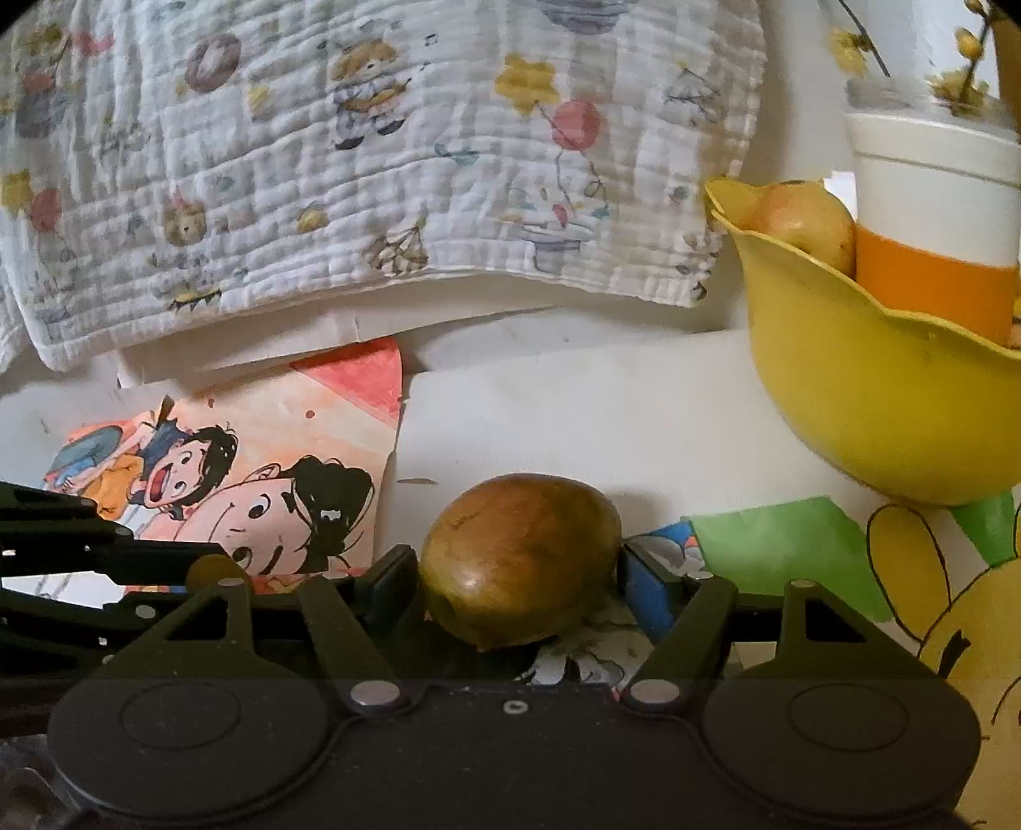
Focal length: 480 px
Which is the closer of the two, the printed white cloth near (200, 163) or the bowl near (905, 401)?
the bowl
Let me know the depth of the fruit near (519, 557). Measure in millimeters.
117 mm
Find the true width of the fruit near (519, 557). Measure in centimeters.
5.7 cm
